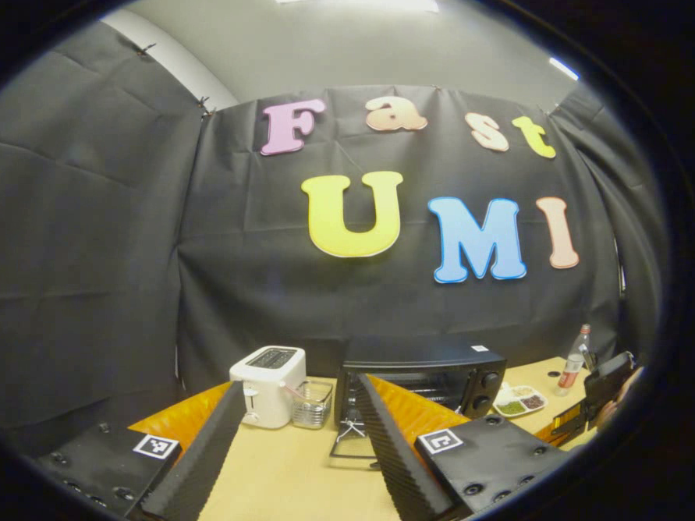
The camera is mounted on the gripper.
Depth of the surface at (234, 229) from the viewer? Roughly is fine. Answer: 86 cm.
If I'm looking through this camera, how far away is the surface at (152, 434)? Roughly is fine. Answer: Looks like 5 cm.
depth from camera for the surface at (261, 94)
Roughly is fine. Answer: It's about 226 cm away.
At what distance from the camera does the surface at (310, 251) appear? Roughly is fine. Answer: Its depth is about 82 cm.
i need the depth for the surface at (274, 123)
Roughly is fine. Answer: It's roughly 98 cm from the lens.
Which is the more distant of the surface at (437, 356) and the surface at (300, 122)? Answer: The surface at (300, 122).
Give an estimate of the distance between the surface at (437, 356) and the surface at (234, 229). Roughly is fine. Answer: About 81 cm.
